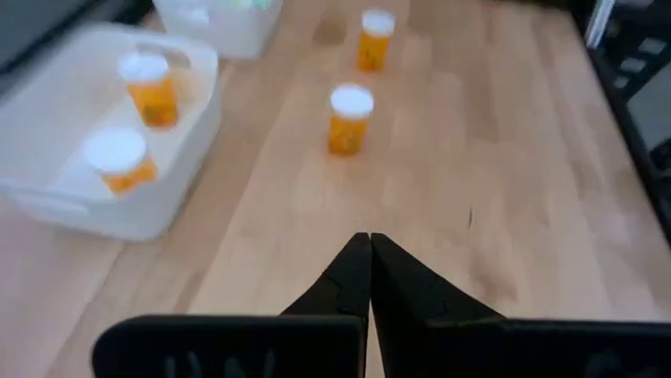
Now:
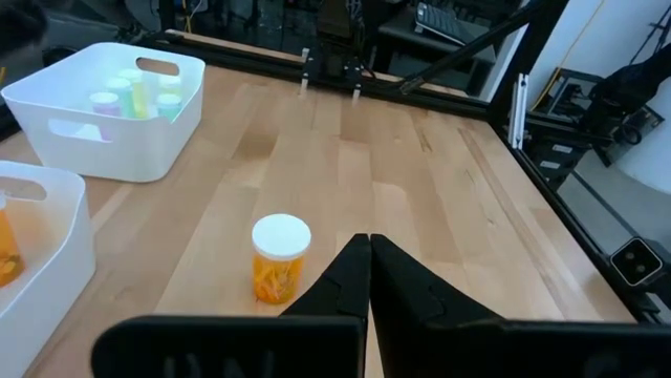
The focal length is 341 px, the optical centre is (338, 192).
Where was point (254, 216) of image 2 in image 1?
[329, 93]
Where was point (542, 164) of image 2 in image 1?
[622, 65]
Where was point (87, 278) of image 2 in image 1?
[219, 126]
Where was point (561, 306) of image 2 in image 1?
[578, 186]
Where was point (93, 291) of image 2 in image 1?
[224, 135]
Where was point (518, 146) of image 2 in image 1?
[594, 42]
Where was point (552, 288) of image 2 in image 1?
[575, 172]
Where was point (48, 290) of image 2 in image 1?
[205, 127]
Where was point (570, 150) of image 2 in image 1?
[662, 48]
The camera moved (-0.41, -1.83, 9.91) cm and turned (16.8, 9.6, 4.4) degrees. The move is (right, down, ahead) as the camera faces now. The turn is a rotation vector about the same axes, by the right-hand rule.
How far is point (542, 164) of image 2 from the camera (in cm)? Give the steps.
Match in image 1: (622, 65)
Lens distortion: small
With the camera's turn undone = (622, 65) rotated by (-16.8, -9.6, -4.4) degrees = (518, 162)
Parallax in x = 518 - 542 = -24 px
Pixels from centre = 518 - 338 = 180 px
Depth = (focal length · move right - pixels from centre · move ahead) / parallax = (341 · (-0.41) - 180 · 9.91) / (-24) = (-139.81 - 1783.8) / (-24) = -1923.61 / (-24) = 80.2 cm
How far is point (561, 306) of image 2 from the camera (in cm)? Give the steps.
Match in image 1: (578, 186)
Lens distortion: small
With the camera's turn undone = (578, 186) rotated by (-16.8, -9.6, -4.4) degrees = (509, 269)
Parallax in x = 509 - 561 = -52 px
Pixels from centre = 509 - 338 = 171 px
Depth = (focal length · move right - pixels from centre · move ahead) / parallax = (341 · (-0.41) - 171 · 9.91) / (-52) = (-139.81 - 1694.61) / (-52) = -1834.42 / (-52) = 35.3 cm
